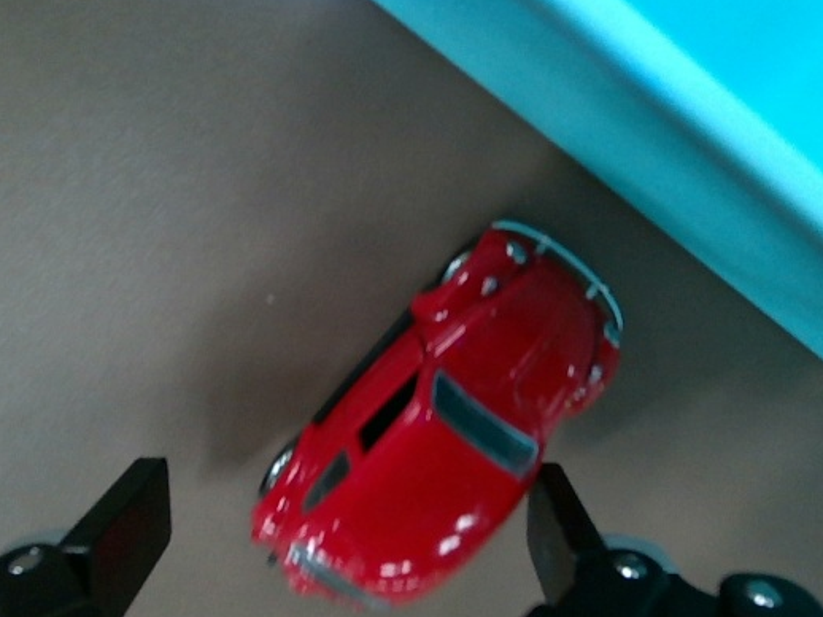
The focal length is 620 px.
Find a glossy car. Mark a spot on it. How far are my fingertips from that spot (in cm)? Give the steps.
Where the fingertips would meet: pixel (354, 476), depth ≈ 16.4 cm
Glossy car: pixel (420, 455), depth ≈ 13.0 cm
Forward = object depth - fingertip depth = 13.0 - 16.4 = -3.4 cm
Right of the fingertips ≈ 1.6 cm
Down from the fingertips ≈ -1.7 cm
Total distance = sqrt(forward^2 + right^2 + down^2) = sqrt((-3.4)^2 + 1.6^2 + (-1.7)^2) = 4.1 cm
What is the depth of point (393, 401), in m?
0.138
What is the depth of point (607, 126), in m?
0.100
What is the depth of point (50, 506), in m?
0.159
